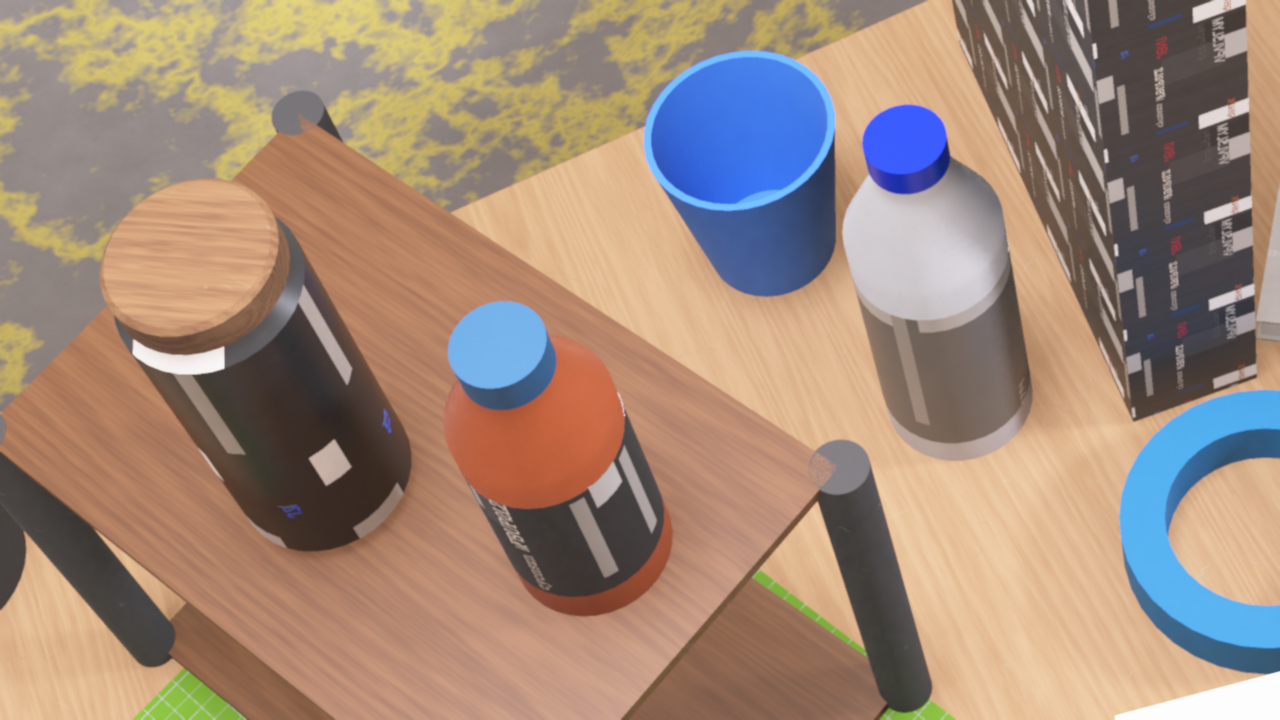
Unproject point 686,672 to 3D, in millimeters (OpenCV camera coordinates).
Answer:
(18, 123, 1080)

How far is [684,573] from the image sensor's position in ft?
2.961

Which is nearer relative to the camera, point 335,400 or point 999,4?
point 335,400

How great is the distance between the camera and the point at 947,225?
988mm

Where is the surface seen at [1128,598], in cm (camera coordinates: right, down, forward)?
(19.0, 9.3, 106.4)

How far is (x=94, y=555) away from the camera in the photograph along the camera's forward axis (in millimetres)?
1062

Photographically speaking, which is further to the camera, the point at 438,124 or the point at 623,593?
the point at 438,124

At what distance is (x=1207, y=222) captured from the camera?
0.996 metres

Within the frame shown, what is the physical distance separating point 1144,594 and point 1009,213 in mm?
198

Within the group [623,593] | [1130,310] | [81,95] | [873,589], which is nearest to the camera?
[623,593]

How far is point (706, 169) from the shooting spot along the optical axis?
1.168m

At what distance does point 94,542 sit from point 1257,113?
0.517 metres

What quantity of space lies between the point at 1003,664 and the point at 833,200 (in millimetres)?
210

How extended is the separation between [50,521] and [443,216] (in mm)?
191

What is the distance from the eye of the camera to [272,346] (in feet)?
2.727

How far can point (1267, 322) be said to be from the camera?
3.599 ft

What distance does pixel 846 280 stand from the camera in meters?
1.165
